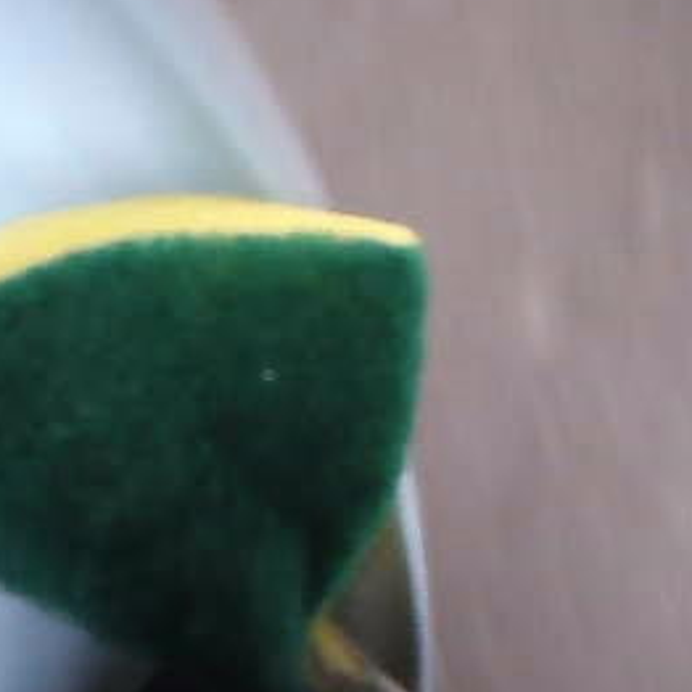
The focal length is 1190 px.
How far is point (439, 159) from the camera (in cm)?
42.2
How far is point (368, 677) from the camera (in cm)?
14.2
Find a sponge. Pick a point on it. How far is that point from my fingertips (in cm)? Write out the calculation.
Where the fingertips would meet: pixel (257, 649), depth ~ 13.4 cm
Sponge: pixel (146, 426), depth ~ 11.5 cm
Forward = object depth - fingertip depth = 11.5 - 13.4 = -1.9 cm
Right of the fingertips ~ -1.1 cm
Down from the fingertips ~ -2.5 cm
Distance = sqrt(forward**2 + right**2 + down**2) = sqrt((-1.9)**2 + (-1.1)**2 + (-2.5)**2) = 3.3 cm
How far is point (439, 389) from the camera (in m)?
0.375
